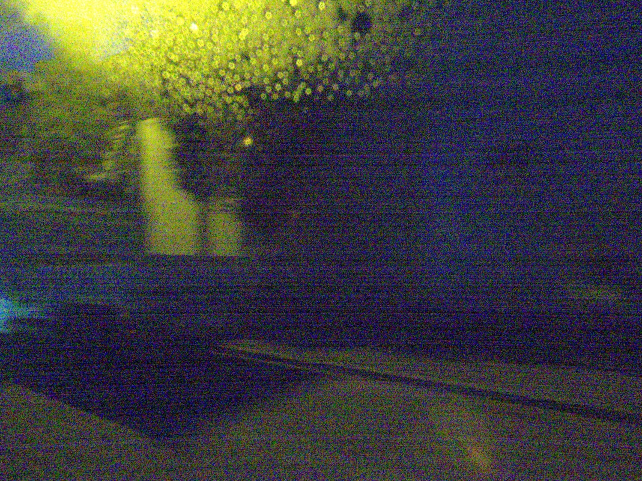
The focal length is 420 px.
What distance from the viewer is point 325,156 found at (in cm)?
1059

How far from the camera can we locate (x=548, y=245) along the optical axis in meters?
7.79

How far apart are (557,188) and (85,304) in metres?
7.90

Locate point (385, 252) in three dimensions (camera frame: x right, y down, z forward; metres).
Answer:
(1.49, 0.26, 9.66)

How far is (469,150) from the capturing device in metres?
8.63

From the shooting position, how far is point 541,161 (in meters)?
7.86

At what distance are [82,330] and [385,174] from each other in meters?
6.82

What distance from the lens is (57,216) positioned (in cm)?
660

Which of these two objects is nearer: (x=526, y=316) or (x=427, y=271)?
(x=526, y=316)

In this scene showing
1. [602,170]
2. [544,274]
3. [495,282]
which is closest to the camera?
[602,170]

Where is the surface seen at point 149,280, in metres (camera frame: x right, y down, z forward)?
(-1.83, 0.41, 4.53)

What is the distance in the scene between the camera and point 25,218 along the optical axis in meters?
6.25

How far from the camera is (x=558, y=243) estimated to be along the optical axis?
7713mm

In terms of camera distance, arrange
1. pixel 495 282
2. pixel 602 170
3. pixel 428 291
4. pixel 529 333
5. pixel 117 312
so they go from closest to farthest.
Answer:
pixel 117 312
pixel 529 333
pixel 602 170
pixel 495 282
pixel 428 291

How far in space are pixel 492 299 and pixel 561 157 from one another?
288 centimetres

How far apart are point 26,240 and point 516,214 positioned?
8.28 metres

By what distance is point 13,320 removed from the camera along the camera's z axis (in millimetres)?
6592

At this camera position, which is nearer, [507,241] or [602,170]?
[602,170]

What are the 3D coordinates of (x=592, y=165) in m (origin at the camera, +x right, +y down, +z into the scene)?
(4.84, -1.29, 7.40)

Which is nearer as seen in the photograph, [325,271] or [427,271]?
[427,271]

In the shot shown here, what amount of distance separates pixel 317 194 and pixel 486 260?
4.46 meters

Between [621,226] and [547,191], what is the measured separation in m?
1.31

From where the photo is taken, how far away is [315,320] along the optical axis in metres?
8.48
